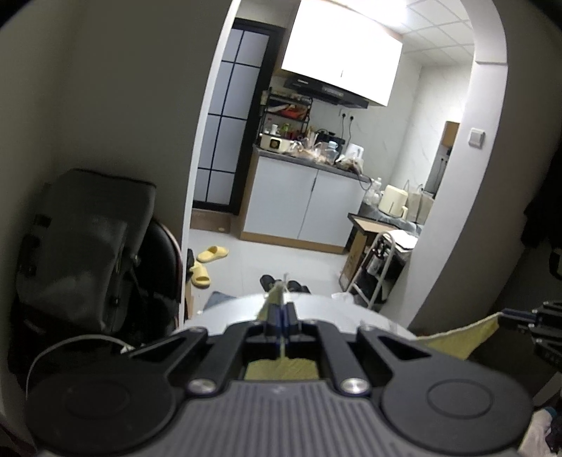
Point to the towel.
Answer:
(281,366)

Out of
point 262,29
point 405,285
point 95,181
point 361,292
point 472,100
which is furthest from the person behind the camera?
point 262,29

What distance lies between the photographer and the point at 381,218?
2132mm

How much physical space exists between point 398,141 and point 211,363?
2.97 metres

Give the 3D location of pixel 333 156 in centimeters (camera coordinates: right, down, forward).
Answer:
(45.7, -76.5, 206.4)

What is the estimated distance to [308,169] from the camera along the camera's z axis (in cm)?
197.8

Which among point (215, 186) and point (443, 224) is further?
point (215, 186)

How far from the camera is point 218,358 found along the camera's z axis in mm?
72

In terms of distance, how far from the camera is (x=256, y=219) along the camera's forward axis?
2.14 metres

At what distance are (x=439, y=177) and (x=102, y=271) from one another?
2.65 meters

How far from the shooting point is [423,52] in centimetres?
170.5

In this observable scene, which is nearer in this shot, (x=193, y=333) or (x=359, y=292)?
(x=193, y=333)

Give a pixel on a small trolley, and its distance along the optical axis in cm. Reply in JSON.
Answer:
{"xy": [379, 267], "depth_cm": 139.8}

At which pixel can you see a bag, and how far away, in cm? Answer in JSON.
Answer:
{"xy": [88, 239], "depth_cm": 48.7}

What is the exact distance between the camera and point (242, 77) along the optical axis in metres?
1.97

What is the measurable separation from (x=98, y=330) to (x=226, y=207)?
2.20m

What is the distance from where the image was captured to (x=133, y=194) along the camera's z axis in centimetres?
57.4

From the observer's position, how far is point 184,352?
76 millimetres

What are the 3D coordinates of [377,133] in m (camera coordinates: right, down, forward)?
(1.027, -1.189, 2.376)

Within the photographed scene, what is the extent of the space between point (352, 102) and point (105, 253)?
6.925 feet
